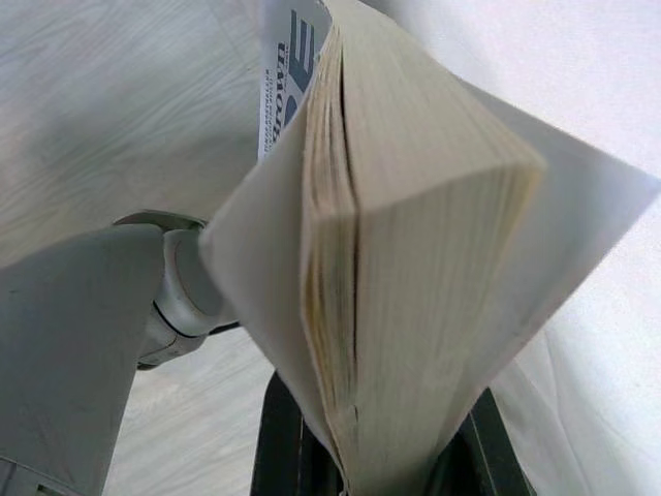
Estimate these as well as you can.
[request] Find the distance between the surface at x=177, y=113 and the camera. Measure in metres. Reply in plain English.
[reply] Along the camera's viewing axis, the surface at x=177, y=113 is 0.594 m out.
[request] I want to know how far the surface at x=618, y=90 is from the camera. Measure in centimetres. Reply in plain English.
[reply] The camera is separated from the surface at x=618, y=90 by 15.6 cm.
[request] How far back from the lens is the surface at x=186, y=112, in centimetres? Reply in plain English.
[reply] Measured from the camera, the surface at x=186, y=112 is 59.4 cm away.
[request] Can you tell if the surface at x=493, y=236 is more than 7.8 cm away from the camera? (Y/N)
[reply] N
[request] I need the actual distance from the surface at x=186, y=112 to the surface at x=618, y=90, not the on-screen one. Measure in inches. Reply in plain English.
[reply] The straight-line distance between the surface at x=186, y=112 and the surface at x=618, y=90 is 21.7 in.
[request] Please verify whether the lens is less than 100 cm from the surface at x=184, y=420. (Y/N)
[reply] Y
